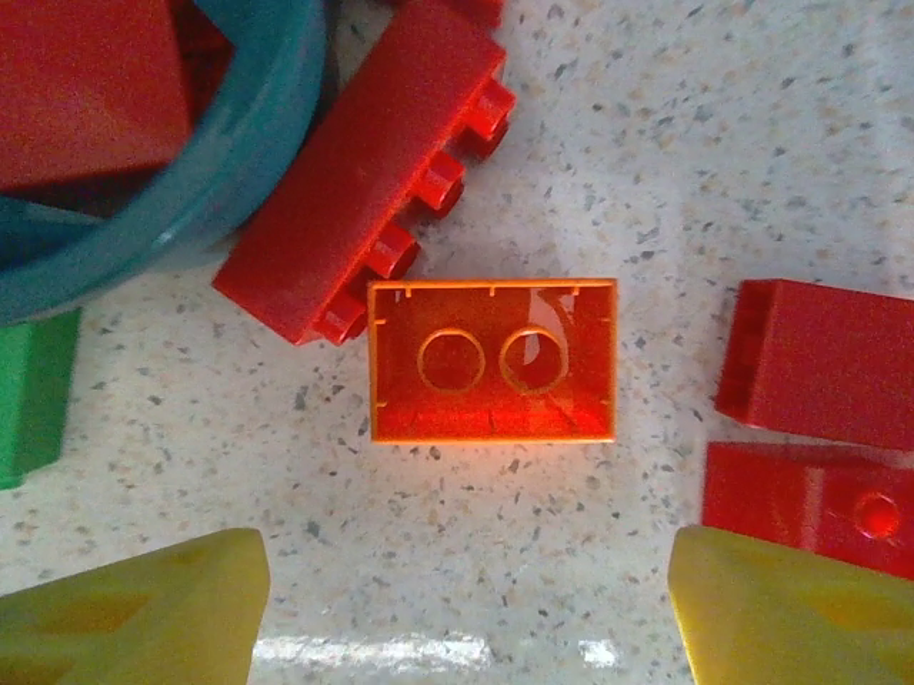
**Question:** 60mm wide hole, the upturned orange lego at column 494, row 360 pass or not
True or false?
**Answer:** true

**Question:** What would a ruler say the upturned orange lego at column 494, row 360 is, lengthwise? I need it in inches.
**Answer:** 1.9in

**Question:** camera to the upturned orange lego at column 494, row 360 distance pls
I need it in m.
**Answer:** 0.112m

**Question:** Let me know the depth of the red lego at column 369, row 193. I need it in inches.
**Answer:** 3.8in

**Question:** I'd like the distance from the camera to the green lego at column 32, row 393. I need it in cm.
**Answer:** 12.0cm

